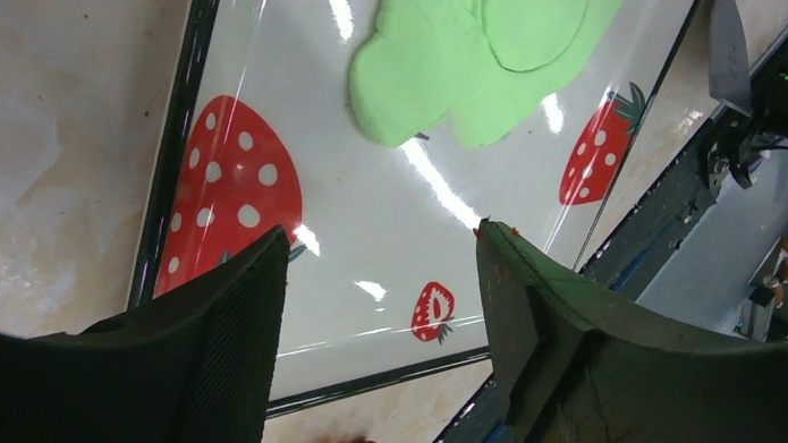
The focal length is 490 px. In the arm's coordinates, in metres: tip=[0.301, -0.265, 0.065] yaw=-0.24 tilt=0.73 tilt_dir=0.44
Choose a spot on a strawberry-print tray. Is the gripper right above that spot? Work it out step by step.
Strawberry-print tray: at (270, 162)
Going straight down, the gripper lands at: (317, 177)
Gap right in the image ≈ -0.018 m
Gap up in the image ≈ 0.011 m
Image right, in the arm's axes = (cos(yaw), sin(yaw)) = (cos(-0.24), sin(-0.24)) = (0.971, -0.238)
Image up, in the arm's axes = (-sin(yaw), cos(yaw)) = (0.238, 0.971)
Move = gap right × image right + gap up × image up = -0.018 × (0.971, -0.238) + 0.011 × (0.238, 0.971) = (-0.015, 0.015) m
New position = tip + move = (0.301, -0.265) + (-0.015, 0.015) = (0.286, -0.250) m
Length of the move = √((-0.015)² + 0.015²) = 0.021 m
Lined up (within 0.02 m)? 0.021 ≥ 0.02, so no
